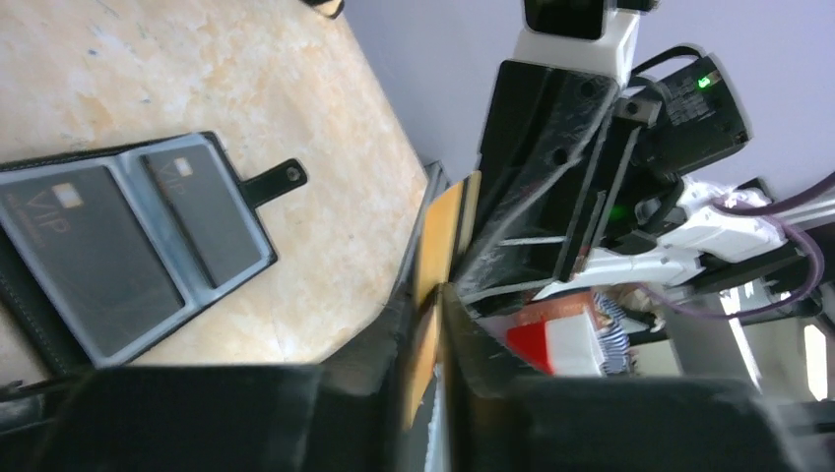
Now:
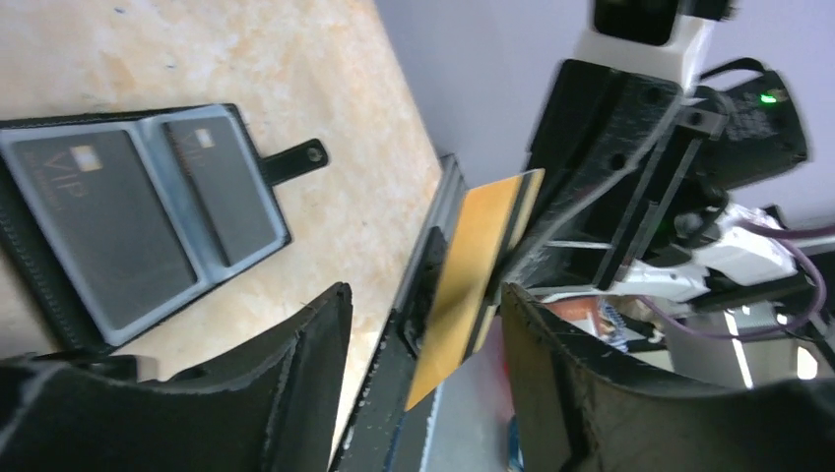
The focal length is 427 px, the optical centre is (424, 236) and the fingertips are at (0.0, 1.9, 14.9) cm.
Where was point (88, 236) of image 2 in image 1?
[73, 269]
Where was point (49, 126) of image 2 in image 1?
[31, 167]
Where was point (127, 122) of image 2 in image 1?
[106, 157]
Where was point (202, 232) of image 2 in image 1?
[187, 258]
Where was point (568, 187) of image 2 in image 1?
[514, 186]
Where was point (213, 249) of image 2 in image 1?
[198, 273]
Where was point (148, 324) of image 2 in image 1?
[137, 349]
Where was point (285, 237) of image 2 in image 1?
[270, 256]
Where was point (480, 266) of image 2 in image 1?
[438, 272]
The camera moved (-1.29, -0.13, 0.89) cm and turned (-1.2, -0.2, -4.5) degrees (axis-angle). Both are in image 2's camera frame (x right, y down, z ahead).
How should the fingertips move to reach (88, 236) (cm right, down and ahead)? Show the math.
Same point in image 1: (73, 269)
Lens distortion: small
Without the rotation = (73, 269) rotated by (1.2, 0.2, 4.5) degrees = (75, 232)
Shift in x = 75 - 88 = -13 px
Pixels from centre = 75 - 424 = -349 px
Depth = (focal length * move right - pixels from centre * move ahead) / shift = (427 * (-1.29) - (-349) * 0.89) / (-13) = (-550.83 - (-310.61)) / (-13) = -240.22 / (-13) = 18.5 cm
Right of the camera: about -14.8 cm
Down from the camera: about 0.0 cm
From the fingertips = (right, down, depth) - fingertips = (-14.8, 0.0, 18.5) - (0.0, 1.9, 14.9) = (-14.8, -1.9, 3.6) cm
Between the fingers? no
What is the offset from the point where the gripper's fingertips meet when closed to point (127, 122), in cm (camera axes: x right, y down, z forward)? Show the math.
Same point in image 1: (106, 157)
Lens distortion: small
Without the rotation = (106, 157) rotated by (1.2, 0.2, 4.5) degrees = (114, 123)
Shift in x = 114 - 127 = -13 px
Pixels from centre = 114 - 424 = -310 px
Depth = (focal length * move right - pixels from centre * move ahead) / shift = (427 * (-1.29) - (-310) * 0.89) / (-13) = (-550.83 - (-275.9)) / (-13) = -274.93 / (-13) = 21.1 cm
Right of the camera: about -14.9 cm
Down from the camera: about -5.7 cm
From the fingertips = (right, down, depth) - fingertips = (-14.9, -5.7, 21.1) - (0.0, 1.9, 14.9) = (-14.9, -7.6, 6.2) cm
Between the fingers? no
